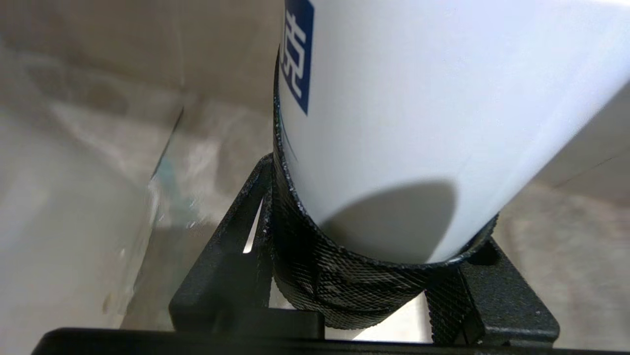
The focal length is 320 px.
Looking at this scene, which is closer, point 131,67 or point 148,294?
point 148,294

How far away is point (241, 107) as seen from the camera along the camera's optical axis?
1.395ft

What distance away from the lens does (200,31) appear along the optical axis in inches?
12.81

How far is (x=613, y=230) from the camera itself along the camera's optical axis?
45.8cm

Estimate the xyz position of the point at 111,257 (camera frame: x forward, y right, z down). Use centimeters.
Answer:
(27.3, -17.5, 6.8)

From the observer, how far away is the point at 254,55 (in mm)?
347

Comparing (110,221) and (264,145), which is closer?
(110,221)

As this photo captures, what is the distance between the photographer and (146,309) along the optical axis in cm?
28.8

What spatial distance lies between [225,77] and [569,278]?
0.496m

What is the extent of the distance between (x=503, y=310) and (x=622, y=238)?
56.7cm

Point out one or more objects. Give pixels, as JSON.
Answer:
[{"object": "white bottle", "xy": [418, 124]}]

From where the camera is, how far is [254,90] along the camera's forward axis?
1.303 feet

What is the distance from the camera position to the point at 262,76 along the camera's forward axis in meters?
0.374

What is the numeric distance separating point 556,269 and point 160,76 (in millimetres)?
557

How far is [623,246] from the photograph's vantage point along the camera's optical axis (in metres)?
0.450

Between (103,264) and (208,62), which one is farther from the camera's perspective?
(208,62)

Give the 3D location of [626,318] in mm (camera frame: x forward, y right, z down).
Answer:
(383, 386, 171)

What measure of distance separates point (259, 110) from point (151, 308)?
0.856 feet
